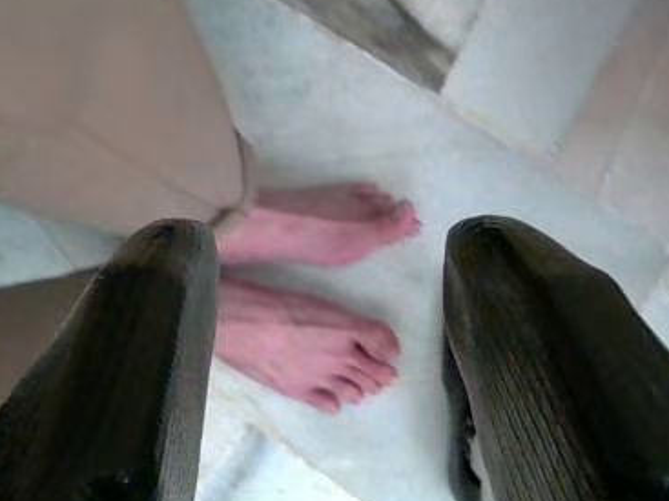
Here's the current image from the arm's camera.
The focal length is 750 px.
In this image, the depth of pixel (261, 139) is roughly 66 centimetres.
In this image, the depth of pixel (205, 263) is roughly 10 centimetres.
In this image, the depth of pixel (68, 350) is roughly 7 centimetres.
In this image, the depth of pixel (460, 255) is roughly 10 centimetres.
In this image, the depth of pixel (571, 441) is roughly 7 centimetres.
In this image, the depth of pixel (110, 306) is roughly 7 centimetres.
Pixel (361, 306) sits 64 centimetres from the camera.
